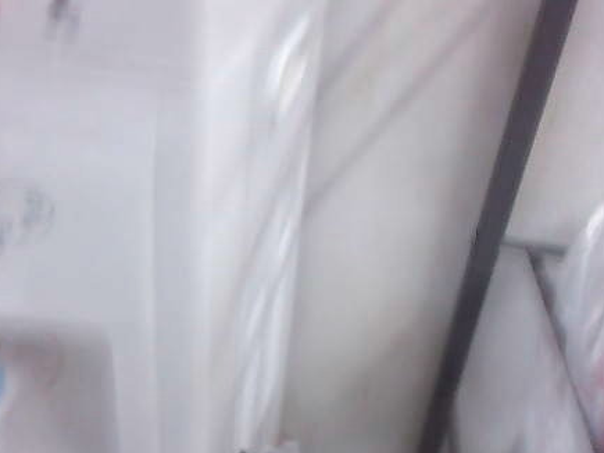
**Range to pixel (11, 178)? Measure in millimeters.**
209

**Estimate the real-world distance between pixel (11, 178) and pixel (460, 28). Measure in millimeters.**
347

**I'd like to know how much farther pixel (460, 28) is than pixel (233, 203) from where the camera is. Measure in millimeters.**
200

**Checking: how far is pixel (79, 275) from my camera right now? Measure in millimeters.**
226

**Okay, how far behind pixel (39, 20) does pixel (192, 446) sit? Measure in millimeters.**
91

